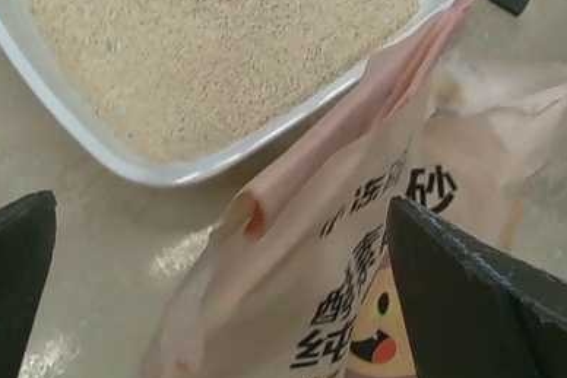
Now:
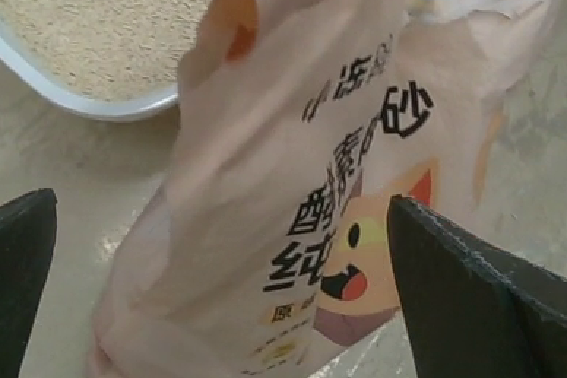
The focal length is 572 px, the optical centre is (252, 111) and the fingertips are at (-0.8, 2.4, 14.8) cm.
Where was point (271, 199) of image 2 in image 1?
[293, 303]
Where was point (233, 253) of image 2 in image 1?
[255, 345]
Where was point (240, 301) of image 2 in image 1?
[269, 376]
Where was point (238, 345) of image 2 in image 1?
out of view
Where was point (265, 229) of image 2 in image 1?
[288, 324]
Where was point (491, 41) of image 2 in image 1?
[511, 134]
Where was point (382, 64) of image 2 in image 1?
[396, 176]
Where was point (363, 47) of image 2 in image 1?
[375, 170]
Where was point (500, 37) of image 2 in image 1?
[520, 130]
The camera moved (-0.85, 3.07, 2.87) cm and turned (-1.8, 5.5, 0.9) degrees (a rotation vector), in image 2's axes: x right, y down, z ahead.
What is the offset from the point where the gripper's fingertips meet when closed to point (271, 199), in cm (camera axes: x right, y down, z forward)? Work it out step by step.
Same point in image 1: (293, 303)
Lens distortion: small
Without the rotation = (293, 303) rotated by (1.8, -5.5, -0.9) degrees = (241, 283)
Parallax in y = 283 − 199 = 84 px
Pixels from centre = 283 − 111 = 172 px
Depth = (focal length × move down − pixels from centre × move ahead) ÷ parallax = (572 × 3.07 − 172 × 2.87) ÷ 84 = (1756.04 − 493.64) ÷ 84 = 1262.4 ÷ 84 = 15.0 cm
Right of the camera = (x − centre x) × depth ÷ focal length = (271 − 252) × 15.0 ÷ 572 = 0.5 cm
Down from the camera = (y − centre y) × depth ÷ focal length = (199 − 111) × 15.0 ÷ 572 = 2.3 cm
Offset = (right, down, depth) − fingertips = (0.5, 2.3, 15.0) − (-0.8, 2.4, 14.8) = (1.3, -0.1, 0.2) cm
Between the fingers? yes
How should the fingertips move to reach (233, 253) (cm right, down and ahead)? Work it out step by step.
Same point in image 1: (255, 345)
Lens distortion: small
Without the rotation = (255, 345) rotated by (1.8, -5.5, -0.9) degrees = (204, 325)
Parallax in y = 325 − 253 = 72 px
Pixels from centre = 325 − 111 = 214 px
Depth = (focal length × move down − pixels from centre × move ahead) ÷ parallax = (572 × 3.07 − 214 × 2.87) ÷ 72 = (1756.04 − 614.18) ÷ 72 = 1141.86 ÷ 72 = 15.9 cm
Right of the camera = (x − centre x) × depth ÷ focal length = (233 − 252) × 15.9 ÷ 572 = -0.5 cm
Down from the camera = (y − centre y) × depth ÷ focal length = (253 − 111) × 15.9 ÷ 572 = 3.9 cm
Offset = (right, down, depth) − fingertips = (-0.5, 3.9, 15.9) − (-0.8, 2.4, 14.8) = (0.3, 1.5, 1.1) cm
Between the fingers? no
